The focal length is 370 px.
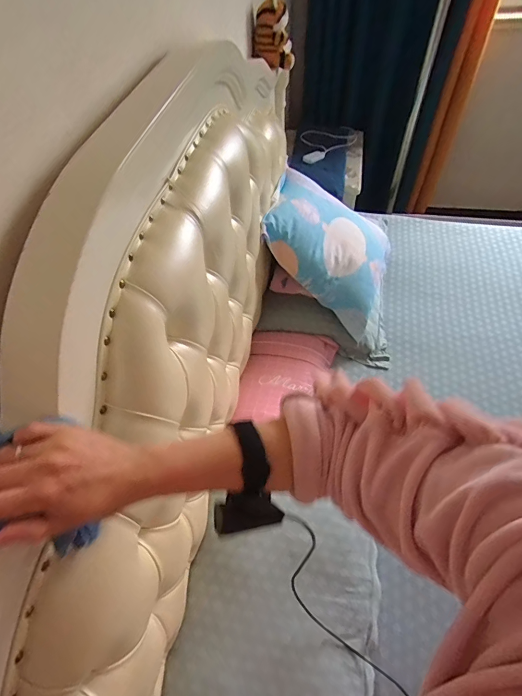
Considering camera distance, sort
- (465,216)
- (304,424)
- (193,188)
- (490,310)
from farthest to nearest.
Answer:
1. (465,216)
2. (490,310)
3. (193,188)
4. (304,424)

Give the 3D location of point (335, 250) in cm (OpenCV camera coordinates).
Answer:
(21.8, -28.7, 111.3)

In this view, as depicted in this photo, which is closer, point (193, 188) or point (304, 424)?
point (304, 424)

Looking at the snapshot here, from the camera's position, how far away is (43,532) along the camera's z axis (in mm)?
290

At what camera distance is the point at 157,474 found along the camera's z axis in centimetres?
34.3

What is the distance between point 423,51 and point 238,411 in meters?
1.820

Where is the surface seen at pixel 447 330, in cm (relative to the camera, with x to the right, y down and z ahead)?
(61.2, -5.8, 125.8)

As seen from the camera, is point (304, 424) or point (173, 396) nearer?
point (304, 424)

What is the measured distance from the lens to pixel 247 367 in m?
1.104

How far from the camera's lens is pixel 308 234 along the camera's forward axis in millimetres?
1073

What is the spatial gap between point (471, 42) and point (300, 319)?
4.855 ft

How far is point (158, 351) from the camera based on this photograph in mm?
489

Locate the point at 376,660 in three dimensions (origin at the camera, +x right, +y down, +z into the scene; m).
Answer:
(0.235, 0.637, 0.751)

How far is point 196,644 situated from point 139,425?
51.7 centimetres

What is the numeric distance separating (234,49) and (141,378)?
2.162 feet

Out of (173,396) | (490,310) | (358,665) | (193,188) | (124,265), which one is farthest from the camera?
(490,310)

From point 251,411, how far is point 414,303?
2.421ft

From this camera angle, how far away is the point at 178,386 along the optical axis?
53.0 cm

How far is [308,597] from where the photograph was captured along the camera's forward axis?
0.737 metres

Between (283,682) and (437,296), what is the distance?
119.8cm

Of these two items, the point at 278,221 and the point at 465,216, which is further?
the point at 465,216

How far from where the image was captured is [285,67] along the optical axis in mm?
1161

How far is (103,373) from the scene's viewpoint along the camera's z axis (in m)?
0.443
